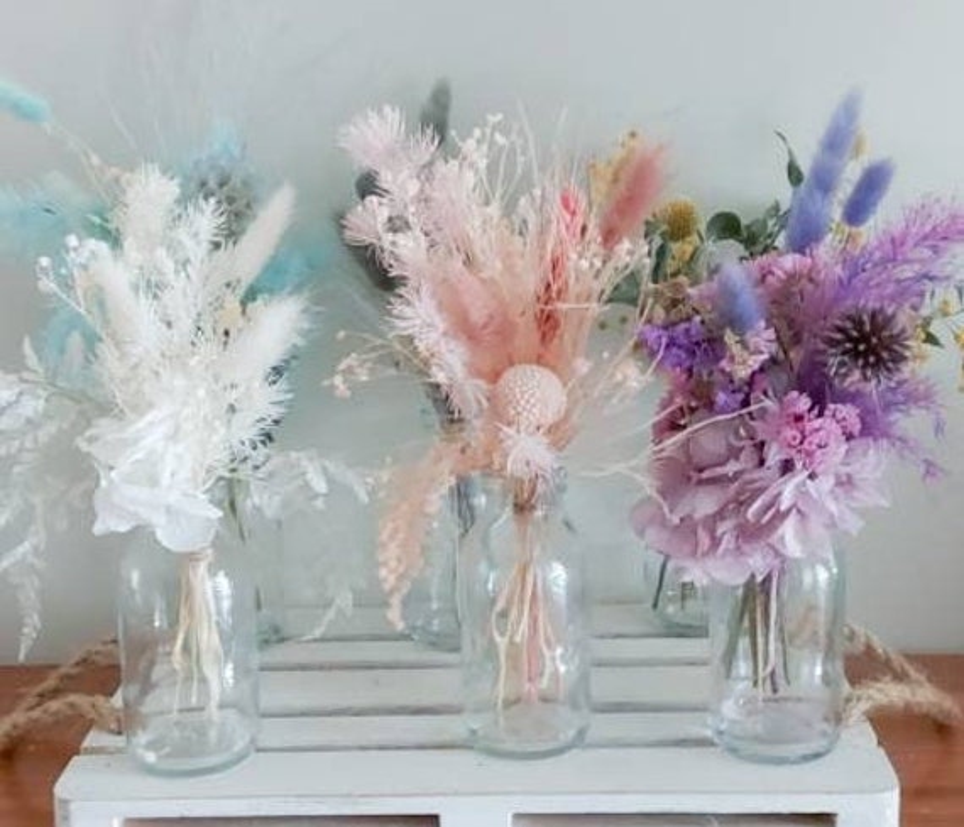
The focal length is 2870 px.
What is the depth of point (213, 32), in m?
1.273
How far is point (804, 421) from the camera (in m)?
1.096
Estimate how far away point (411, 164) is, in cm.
114.4
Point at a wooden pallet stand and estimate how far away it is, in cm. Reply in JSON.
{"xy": [427, 775], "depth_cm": 114.2}
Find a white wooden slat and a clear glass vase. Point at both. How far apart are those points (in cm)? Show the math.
White wooden slat: pixel (489, 777), depth ≈ 114.0 cm
Clear glass vase: pixel (523, 624), depth ≈ 117.8 cm
Gap in the image plane ≈ 5.9 cm
Depth gap = 117.8 - 114.0 = 3.8 cm
Total distance = sqrt(gap in the image plane^2 + depth gap^2) = sqrt(5.9^2 + 3.8^2) = 7.0 cm
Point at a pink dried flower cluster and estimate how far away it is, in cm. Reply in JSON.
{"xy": [492, 295], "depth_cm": 113.7}
